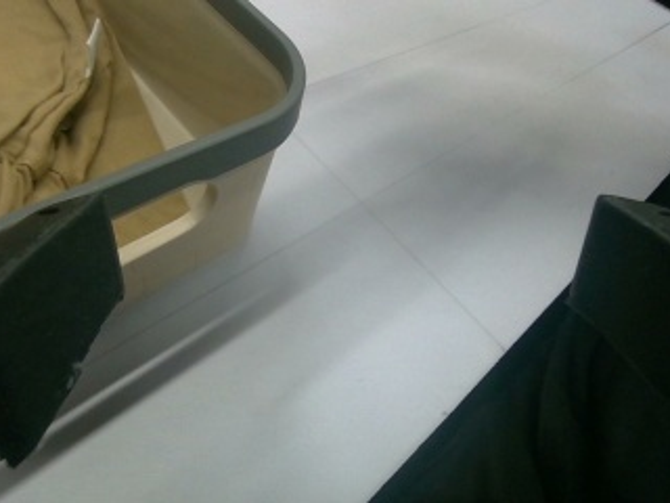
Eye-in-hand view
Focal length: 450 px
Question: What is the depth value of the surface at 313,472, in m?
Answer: 0.167 m.

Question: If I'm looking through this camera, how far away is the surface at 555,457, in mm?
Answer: 271 mm.

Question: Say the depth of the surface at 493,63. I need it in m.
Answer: 0.377 m.

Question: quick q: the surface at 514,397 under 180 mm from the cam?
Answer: No.

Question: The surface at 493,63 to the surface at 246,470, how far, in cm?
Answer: 35.6 cm.

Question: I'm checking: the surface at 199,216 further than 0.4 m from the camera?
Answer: No.

